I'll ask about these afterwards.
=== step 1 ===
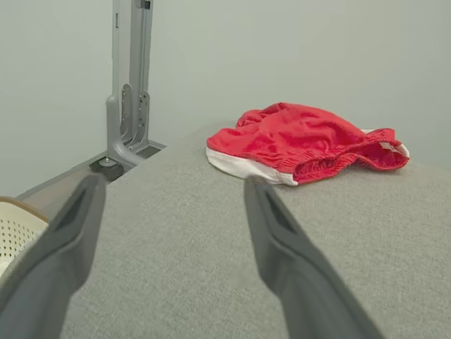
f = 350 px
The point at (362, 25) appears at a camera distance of 72 centimetres.
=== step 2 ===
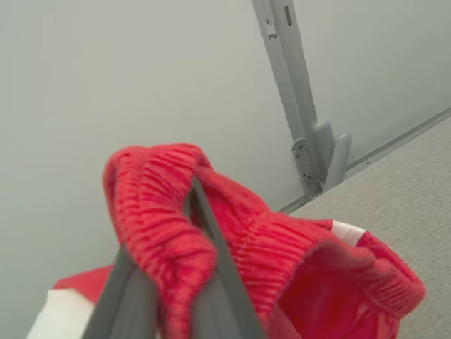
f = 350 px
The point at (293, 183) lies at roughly 77 centimetres from the camera.
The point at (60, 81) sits 45 centimetres from the camera.
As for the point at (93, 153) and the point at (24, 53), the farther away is the point at (93, 153).
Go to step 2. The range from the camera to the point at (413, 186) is 40 centimetres.
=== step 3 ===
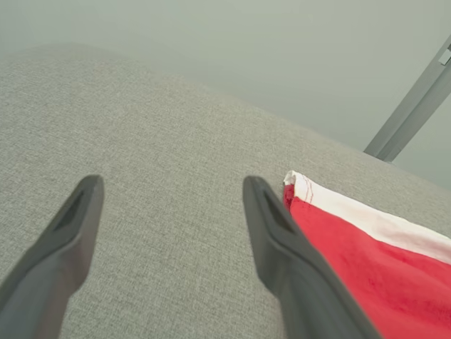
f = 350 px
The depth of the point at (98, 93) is 32 centimetres.
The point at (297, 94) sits 73 centimetres from the camera.
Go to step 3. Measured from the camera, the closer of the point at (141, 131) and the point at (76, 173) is the point at (76, 173).
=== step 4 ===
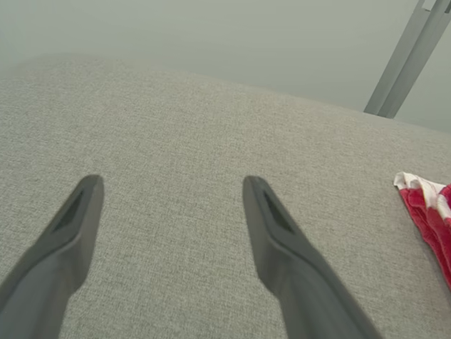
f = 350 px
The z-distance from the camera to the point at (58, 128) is 27 centimetres.
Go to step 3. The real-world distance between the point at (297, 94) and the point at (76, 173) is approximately 57 centimetres.
